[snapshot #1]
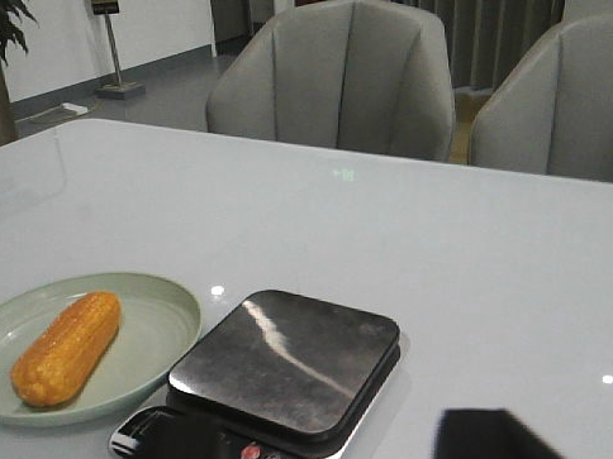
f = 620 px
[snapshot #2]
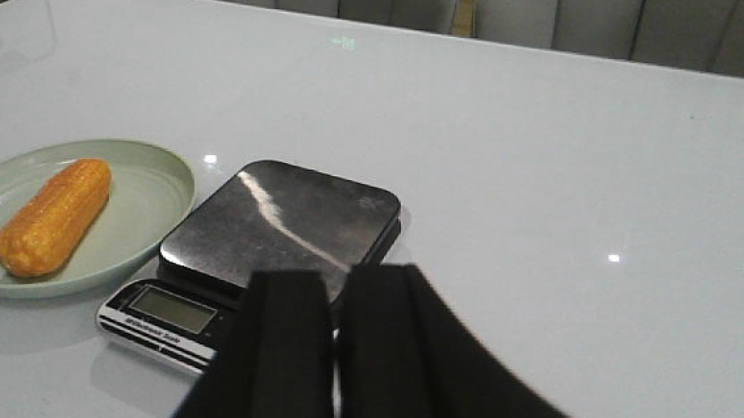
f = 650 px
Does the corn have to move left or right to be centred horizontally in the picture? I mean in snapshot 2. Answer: Right.
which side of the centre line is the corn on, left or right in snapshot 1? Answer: Left.
